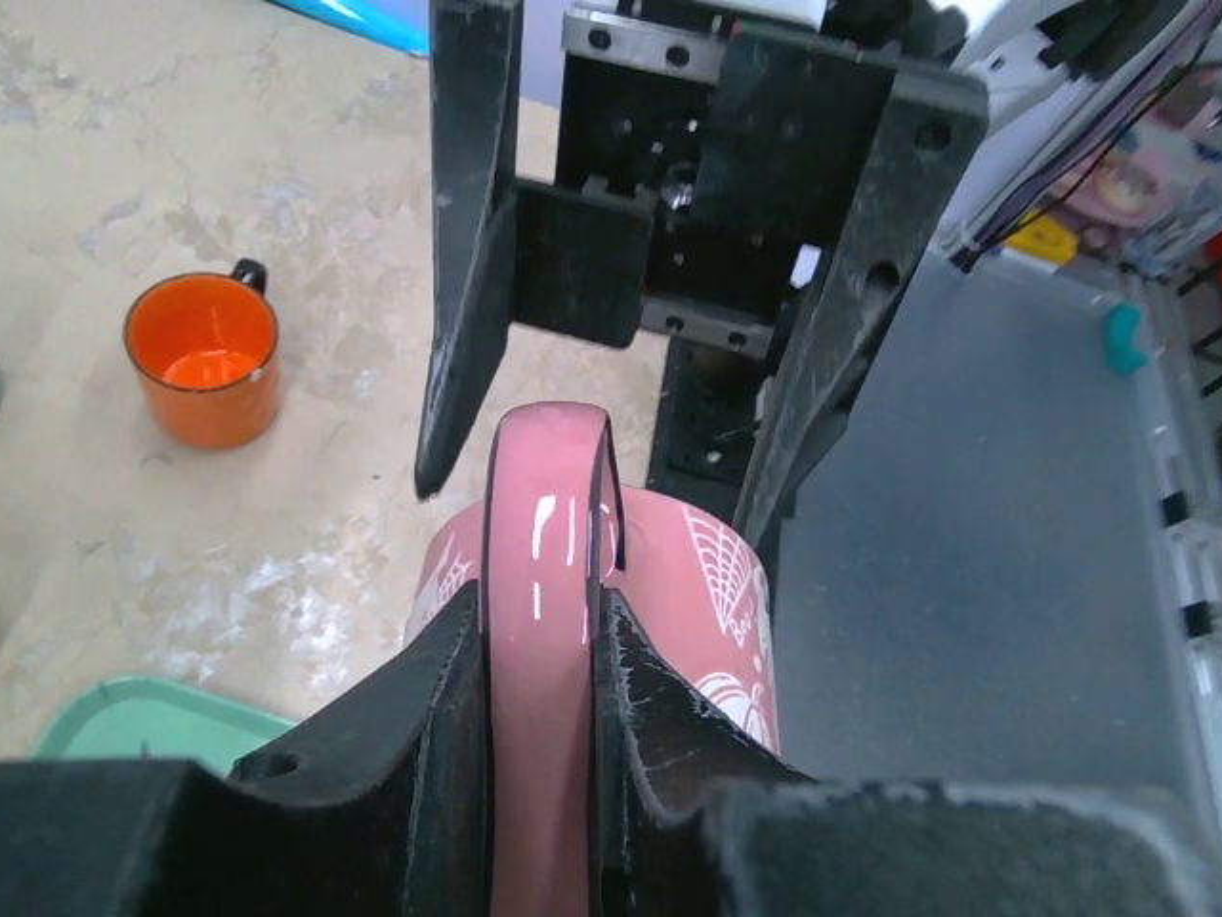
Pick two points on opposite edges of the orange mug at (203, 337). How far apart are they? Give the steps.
Real size ~ 11.1 cm
Endpoints: (187, 275), (232, 445)
Size in pixels = sqrt((232 - 187)**2 + (445 - 275)**2) = 176 px
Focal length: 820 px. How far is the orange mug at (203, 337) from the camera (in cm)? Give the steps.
Depth = focal length * real size / size in pixels = 820 * 11.1 / 176 = 51.7 cm
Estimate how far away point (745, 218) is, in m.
0.216
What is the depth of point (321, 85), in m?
0.738
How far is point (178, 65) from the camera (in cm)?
70.2
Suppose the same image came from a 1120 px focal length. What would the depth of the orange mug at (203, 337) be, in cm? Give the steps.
Depth = focal length * real size / size in pixels = 1120 * 11.1 / 176 = 70.6 cm
